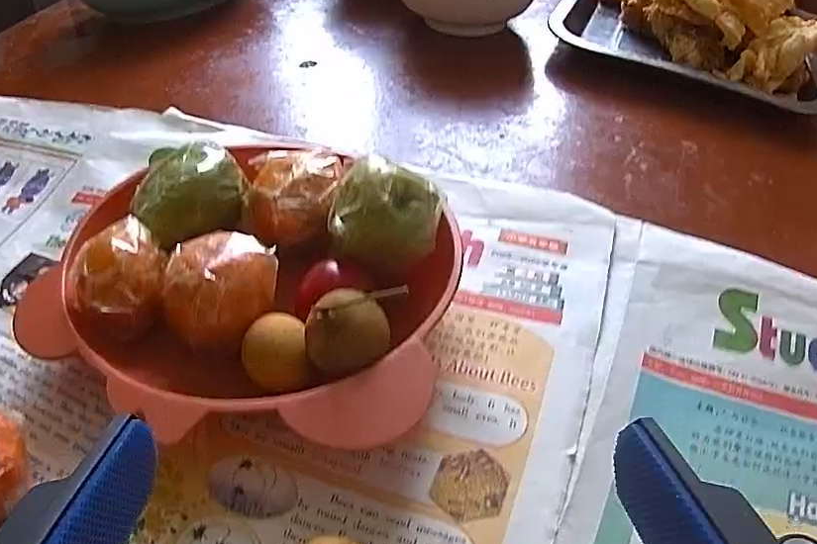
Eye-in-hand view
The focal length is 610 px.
Query: Is the plastic-wrapped orange at 218,275 narrow enough to be grasped by fingers that can open only to 19 millimetres? True or false?
Result: false
Query: In the wrist camera image, does the pink fruit bowl at 57,333 need to be moved right or left to be at the plastic-wrapped orange at 218,275?
Result: right
